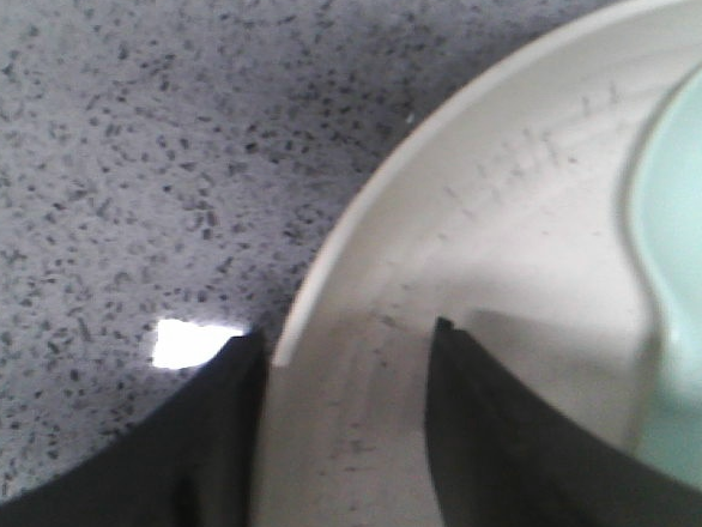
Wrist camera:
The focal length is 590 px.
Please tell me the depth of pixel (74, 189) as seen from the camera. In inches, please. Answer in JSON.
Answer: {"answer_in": 5.2}
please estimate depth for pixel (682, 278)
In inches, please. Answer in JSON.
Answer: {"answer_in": 4.8}
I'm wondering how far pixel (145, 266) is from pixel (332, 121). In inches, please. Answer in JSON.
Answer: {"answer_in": 2.1}
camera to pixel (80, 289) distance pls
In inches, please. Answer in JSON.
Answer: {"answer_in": 5.2}
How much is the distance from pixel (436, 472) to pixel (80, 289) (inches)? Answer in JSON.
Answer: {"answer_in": 3.4}
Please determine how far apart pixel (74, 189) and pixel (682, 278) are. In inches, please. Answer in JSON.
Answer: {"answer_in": 5.2}
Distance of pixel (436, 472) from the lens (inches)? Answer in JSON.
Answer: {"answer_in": 4.5}
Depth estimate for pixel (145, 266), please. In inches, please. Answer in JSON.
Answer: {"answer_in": 5.2}
